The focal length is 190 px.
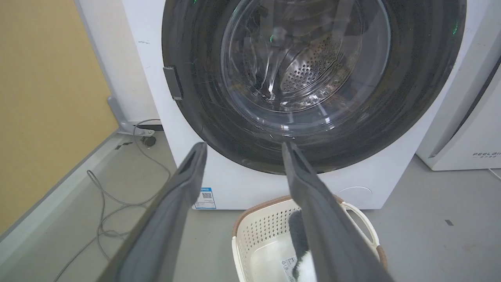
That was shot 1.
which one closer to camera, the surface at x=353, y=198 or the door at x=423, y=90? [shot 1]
door at x=423, y=90
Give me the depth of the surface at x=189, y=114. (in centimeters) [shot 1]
38.8
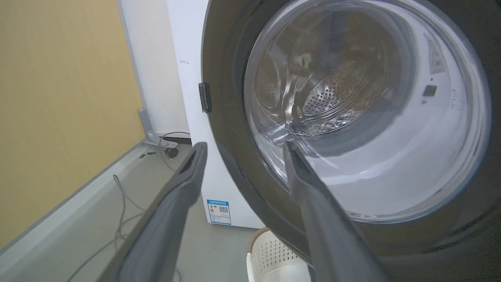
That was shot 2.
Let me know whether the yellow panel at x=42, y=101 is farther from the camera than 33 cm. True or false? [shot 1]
true
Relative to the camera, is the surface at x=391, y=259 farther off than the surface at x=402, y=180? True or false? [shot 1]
false
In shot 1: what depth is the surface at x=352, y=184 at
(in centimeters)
52.7
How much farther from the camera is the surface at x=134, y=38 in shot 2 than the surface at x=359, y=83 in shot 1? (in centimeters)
51.3
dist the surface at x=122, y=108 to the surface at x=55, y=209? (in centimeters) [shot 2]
48.3
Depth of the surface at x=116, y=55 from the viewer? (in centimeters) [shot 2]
85.5
